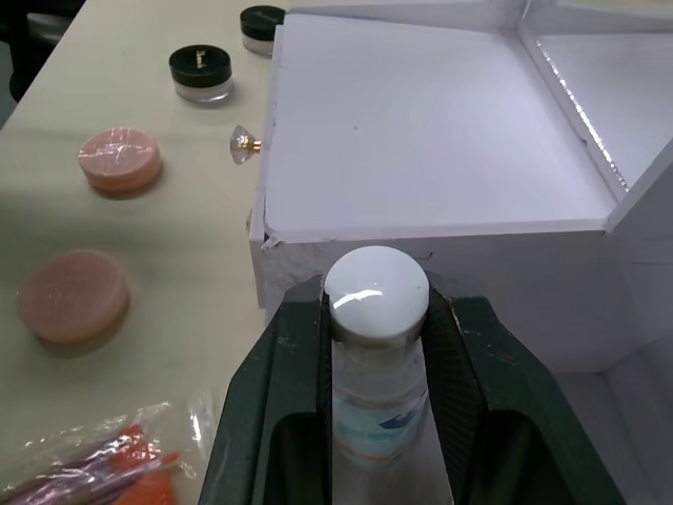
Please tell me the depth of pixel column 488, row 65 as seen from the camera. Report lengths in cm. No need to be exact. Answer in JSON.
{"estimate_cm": 21}
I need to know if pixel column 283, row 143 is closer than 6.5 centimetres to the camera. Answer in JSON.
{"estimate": false}
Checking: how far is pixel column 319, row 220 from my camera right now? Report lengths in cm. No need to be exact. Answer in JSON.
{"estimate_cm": 14}
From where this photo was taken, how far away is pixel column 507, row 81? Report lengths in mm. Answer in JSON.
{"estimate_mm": 201}
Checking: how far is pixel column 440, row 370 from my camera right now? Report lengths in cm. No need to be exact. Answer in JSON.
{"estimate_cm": 8}
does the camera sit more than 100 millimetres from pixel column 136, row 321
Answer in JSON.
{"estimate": true}
